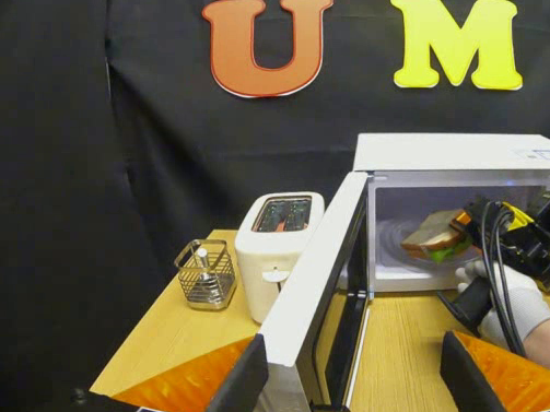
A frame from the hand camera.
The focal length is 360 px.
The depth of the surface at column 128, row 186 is 35.2 inches.
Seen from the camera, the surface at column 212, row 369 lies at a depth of 4.8 inches.
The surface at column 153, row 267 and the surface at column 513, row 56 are 47.7 inches apart.
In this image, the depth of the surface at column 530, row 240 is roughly 11.9 inches.
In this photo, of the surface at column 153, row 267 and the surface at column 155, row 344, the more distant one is the surface at column 153, row 267.
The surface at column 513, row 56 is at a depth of 26.8 inches.
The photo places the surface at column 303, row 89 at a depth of 31.8 inches.
